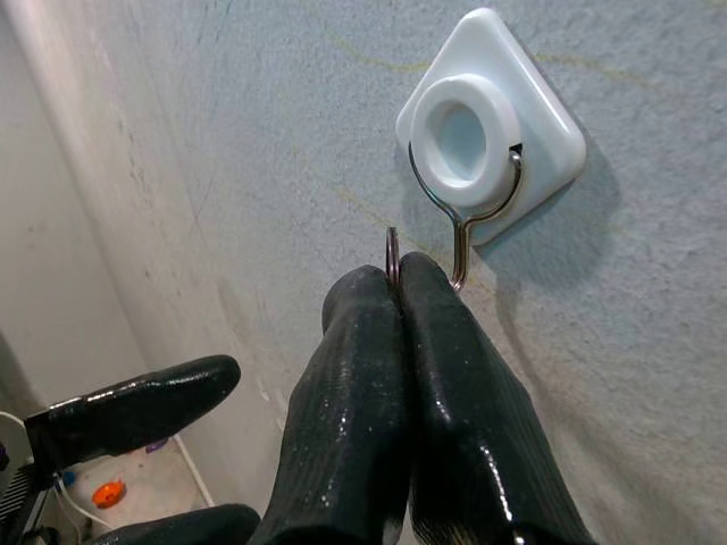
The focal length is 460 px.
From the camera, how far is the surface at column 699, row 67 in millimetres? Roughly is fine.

71

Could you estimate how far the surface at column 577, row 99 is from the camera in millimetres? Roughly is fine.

89

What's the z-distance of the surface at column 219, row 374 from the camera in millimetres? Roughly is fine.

200

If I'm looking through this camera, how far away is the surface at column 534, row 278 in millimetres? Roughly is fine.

112

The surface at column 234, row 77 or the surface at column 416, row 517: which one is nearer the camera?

surface at column 416, row 517

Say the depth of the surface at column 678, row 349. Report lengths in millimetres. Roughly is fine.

89

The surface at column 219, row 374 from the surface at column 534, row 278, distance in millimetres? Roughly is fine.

144

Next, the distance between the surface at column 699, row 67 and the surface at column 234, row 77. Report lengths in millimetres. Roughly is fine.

188

